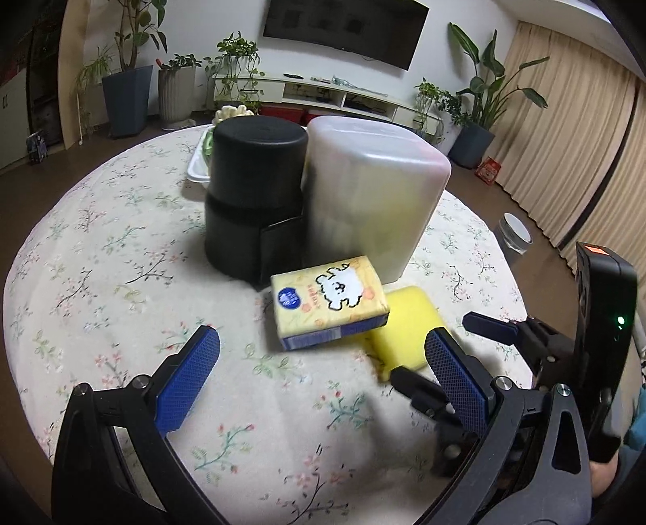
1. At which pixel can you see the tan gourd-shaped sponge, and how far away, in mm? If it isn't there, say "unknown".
unknown
2. distance from the yellow tissue pack located at (x=329, y=303) to the surface at (x=380, y=328) (mm)? If it isn't there, say "unknown".
Straight line: 43 millimetres.
3. Point to a black container, then give the depth in mm. If it isn't there, say "unknown".
(x=254, y=198), 155 millimetres
4. Compute the depth of the translucent white bin located at (x=372, y=194) in camera coordinates. (Unit: mm)
If it isn't there, say "unknown".
I'd estimate 157 millimetres.
5. Camera distance of the surface at (x=466, y=287) (mm)?
The camera is 255 millimetres from the surface at (x=466, y=287).
6. How far from the camera would you say the surface at (x=401, y=97) is (mm)?
Roughly 1976 millimetres from the viewpoint.
7. Where in the image can you see the yellow sponge? If it isn't there, say "unknown".
(x=406, y=325)
